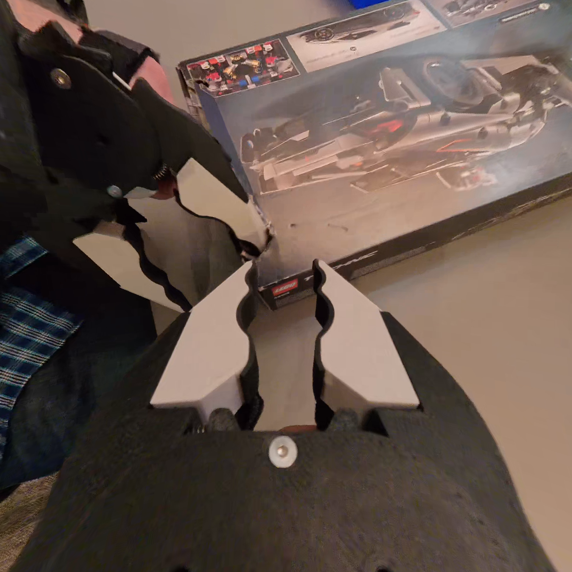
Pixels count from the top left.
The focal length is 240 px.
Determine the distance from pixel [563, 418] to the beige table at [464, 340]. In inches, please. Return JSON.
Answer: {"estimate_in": 3.3}
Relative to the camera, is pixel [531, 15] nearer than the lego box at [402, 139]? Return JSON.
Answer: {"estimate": false}
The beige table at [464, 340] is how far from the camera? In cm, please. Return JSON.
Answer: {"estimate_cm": 20.9}
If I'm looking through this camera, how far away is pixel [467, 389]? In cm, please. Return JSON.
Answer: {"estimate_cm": 19.6}
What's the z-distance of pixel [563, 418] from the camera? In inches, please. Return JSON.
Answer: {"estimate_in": 7.3}
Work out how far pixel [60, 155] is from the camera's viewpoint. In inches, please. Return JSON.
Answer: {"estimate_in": 4.1}
